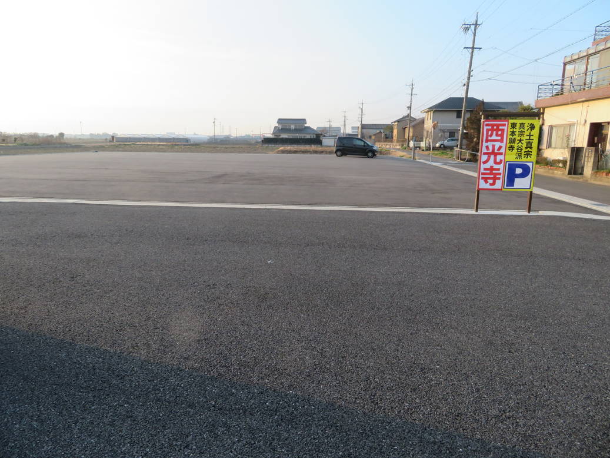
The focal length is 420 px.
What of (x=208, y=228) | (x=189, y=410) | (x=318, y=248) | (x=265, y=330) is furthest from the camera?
(x=208, y=228)

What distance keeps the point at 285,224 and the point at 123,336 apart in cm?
472

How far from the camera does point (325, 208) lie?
9898mm

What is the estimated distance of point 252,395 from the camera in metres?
2.77

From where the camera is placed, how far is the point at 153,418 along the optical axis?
8.33 ft

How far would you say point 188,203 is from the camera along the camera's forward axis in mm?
10297

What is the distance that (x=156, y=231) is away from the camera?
7266mm

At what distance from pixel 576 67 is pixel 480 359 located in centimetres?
3012

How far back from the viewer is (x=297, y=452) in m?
2.29

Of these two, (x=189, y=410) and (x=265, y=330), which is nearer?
(x=189, y=410)

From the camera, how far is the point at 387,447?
234 centimetres

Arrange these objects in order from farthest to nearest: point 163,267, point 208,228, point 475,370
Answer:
point 208,228
point 163,267
point 475,370

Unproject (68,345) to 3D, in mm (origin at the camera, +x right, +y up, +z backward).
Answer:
(-1911, -944, -3395)

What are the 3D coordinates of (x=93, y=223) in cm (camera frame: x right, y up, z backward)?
(-393, 10, -782)

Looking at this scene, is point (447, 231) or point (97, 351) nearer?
point (97, 351)

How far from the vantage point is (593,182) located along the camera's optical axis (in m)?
17.0

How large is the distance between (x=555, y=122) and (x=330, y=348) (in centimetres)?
2611

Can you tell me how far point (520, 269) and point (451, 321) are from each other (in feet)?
7.24

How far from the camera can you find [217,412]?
2.60m

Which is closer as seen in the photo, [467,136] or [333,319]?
[333,319]

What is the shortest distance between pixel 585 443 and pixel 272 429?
179 centimetres

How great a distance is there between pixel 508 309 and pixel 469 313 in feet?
1.49

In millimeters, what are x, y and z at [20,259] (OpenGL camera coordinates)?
(-3800, -405, -5617)
